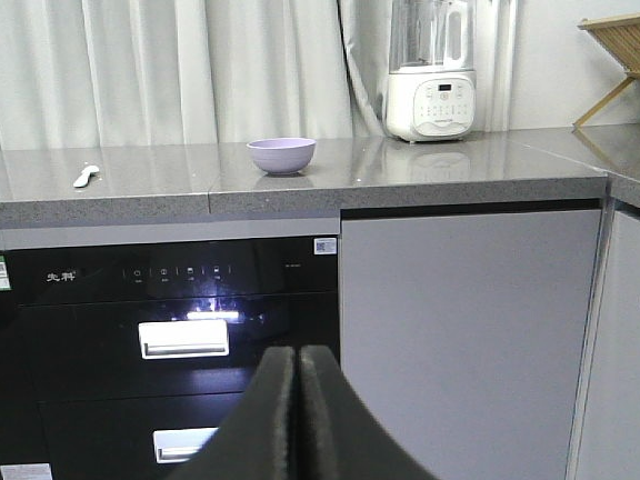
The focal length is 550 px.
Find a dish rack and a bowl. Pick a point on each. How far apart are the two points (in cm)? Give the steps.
Dish rack: pixel (626, 36), depth ~ 129.8 cm
Bowl: pixel (285, 155), depth ~ 101.8 cm
Offset across the image ~ 84.8 cm
Depth offset = 129.8 - 101.8 = 28.0 cm
Distance = sqrt(offset across the image**2 + depth offset**2) = sqrt(84.8**2 + 28.0**2) = 89.3 cm
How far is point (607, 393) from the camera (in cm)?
100.3
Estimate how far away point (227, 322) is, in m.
1.044
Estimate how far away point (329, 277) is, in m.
1.019
